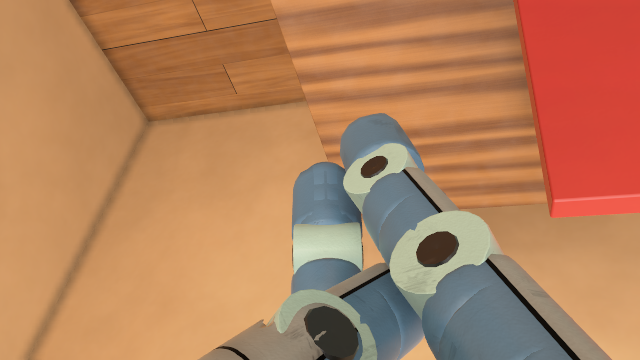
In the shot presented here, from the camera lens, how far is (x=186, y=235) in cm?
157.4

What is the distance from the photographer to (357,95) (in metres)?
0.777

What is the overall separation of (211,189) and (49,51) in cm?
63.0

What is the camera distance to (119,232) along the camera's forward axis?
1660mm

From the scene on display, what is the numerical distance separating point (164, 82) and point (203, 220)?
58.9cm

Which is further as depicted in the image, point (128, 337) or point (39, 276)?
point (39, 276)

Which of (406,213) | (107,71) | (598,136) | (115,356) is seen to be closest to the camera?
(406,213)

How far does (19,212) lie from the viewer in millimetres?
1430

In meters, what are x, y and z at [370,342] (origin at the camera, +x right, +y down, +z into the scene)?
(0.008, 0.026, 0.085)

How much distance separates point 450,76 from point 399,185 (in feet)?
2.180

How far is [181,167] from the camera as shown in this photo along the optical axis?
5.902ft

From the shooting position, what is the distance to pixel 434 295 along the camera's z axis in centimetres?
7.9

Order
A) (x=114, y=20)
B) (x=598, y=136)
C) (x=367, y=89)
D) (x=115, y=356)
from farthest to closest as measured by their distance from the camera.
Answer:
(x=114, y=20) > (x=115, y=356) > (x=367, y=89) > (x=598, y=136)

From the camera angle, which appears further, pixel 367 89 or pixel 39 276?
pixel 39 276

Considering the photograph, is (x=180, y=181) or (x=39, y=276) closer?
(x=39, y=276)

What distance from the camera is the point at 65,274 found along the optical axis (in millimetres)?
1570

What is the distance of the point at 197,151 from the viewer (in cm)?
183.5

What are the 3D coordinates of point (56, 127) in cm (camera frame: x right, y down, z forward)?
(-78.9, -15.7, 158.4)

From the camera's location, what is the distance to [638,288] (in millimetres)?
1115

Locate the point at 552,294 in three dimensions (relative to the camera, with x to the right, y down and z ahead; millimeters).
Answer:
(508, 250, 1156)

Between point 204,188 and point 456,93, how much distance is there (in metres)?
1.109

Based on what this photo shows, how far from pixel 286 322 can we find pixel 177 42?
70.85 inches

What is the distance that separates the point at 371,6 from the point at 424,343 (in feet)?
2.539
